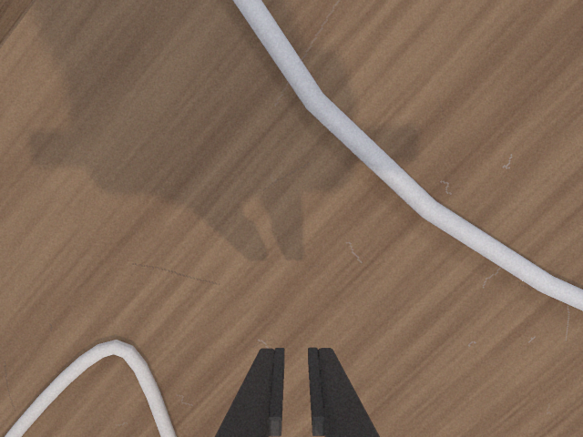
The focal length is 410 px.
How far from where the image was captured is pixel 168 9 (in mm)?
123

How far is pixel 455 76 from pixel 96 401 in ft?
0.543

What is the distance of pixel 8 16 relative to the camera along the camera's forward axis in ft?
2.442

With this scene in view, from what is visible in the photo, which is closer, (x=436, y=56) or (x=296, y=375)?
(x=436, y=56)

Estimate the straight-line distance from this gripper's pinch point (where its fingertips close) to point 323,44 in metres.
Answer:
0.089

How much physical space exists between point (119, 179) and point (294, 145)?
0.188ft

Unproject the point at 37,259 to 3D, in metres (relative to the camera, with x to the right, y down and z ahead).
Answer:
(-0.085, 0.014, 0.139)

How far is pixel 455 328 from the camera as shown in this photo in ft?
0.477

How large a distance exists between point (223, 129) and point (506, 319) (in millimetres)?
116

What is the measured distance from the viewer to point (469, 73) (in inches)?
5.00

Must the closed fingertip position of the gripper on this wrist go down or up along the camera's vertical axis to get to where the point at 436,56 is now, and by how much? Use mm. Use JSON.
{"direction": "up", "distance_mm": 83}

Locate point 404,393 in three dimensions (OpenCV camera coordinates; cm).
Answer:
(4.1, 6.4, 15.1)

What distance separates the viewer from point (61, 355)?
5.78 inches

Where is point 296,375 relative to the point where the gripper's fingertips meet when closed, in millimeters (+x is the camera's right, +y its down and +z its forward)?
(1, 22, 45)

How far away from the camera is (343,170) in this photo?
5.24 inches

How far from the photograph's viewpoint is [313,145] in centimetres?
13.1

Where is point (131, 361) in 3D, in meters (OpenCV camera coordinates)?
(-0.055, 0.049, 0.142)

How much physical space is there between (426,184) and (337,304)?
0.050 m

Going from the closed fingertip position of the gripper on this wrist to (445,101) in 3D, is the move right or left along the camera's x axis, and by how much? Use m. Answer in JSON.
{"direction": "right", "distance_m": 0.047}

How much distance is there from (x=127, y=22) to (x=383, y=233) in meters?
0.102

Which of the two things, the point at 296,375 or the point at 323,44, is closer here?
the point at 323,44

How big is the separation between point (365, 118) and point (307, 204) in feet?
0.107

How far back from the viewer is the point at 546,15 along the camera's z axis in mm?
123

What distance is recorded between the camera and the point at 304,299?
14.3cm
